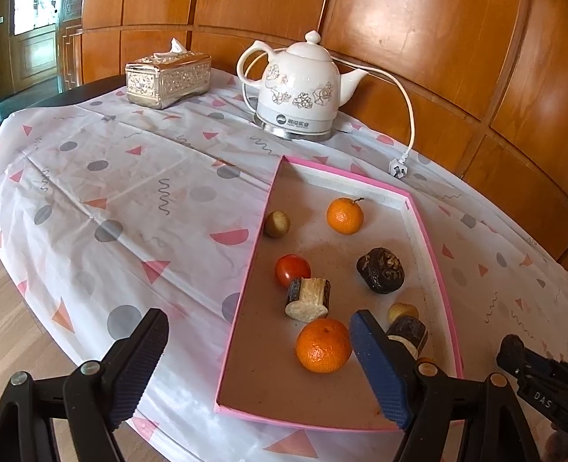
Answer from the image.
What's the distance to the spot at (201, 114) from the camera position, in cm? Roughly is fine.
46cm, roughly.

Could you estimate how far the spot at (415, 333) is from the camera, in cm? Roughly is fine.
It's roughly 18cm from the lens.

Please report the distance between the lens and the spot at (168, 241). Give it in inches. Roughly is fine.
Approximately 9in.

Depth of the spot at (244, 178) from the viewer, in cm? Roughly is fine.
Approximately 34cm.

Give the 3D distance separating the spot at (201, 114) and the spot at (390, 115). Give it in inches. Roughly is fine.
roughly 15in

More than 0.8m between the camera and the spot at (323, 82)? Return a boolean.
False

